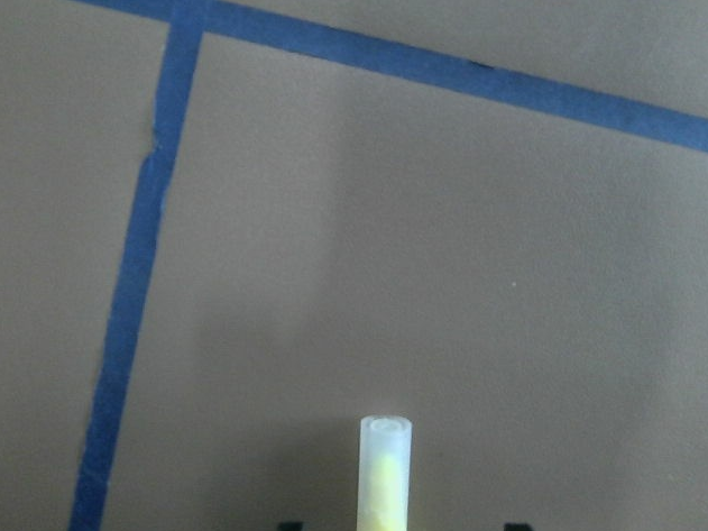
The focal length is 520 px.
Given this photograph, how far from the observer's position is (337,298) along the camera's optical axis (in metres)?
0.164

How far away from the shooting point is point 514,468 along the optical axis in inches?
6.66

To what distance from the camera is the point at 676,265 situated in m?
0.167

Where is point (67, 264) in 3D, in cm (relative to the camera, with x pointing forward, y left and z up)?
(16.1, 8.8, 0.0)

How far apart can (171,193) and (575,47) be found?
133 millimetres

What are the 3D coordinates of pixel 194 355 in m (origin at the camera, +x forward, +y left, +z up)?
(0.164, 0.050, -0.028)

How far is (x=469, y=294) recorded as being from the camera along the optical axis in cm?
16.5

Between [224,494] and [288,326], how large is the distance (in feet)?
0.192

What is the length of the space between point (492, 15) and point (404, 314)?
97mm

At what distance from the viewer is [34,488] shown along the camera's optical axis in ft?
0.541

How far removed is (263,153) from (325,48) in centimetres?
3.7

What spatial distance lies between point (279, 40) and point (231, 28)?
15mm

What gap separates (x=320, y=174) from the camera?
0.529 ft

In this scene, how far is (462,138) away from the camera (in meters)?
0.162

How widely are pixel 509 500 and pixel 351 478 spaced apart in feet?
0.172

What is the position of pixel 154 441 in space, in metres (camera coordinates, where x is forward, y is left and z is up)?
(0.165, 0.063, -0.056)

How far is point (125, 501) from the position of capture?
0.166m

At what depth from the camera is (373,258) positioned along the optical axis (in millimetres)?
163
